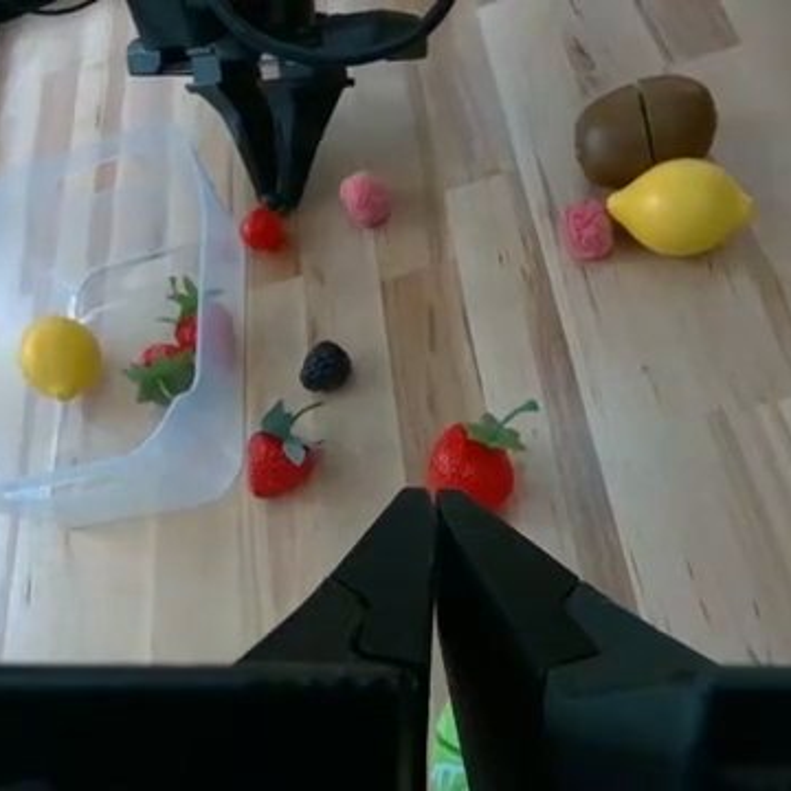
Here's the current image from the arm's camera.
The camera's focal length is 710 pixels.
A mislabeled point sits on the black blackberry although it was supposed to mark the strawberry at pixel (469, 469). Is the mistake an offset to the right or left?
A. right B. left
B
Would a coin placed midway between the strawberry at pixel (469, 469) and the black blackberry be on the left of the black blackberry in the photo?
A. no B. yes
A
